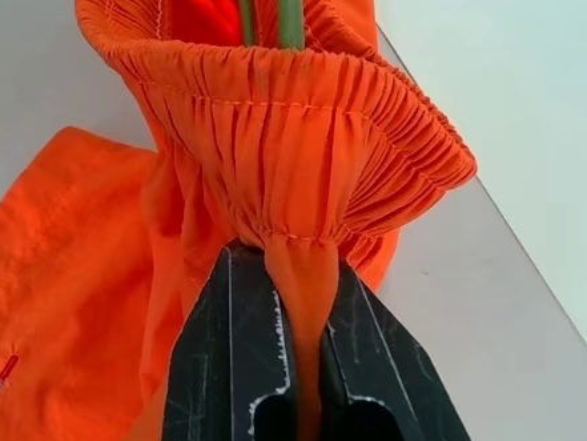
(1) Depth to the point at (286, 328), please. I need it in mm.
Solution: 65 mm
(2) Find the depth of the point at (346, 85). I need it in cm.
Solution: 7.0 cm
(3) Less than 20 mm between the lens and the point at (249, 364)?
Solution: no
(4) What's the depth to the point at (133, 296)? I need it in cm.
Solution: 24.6 cm
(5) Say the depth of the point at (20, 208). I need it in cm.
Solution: 24.4 cm
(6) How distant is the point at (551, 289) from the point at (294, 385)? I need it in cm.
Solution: 36.0 cm
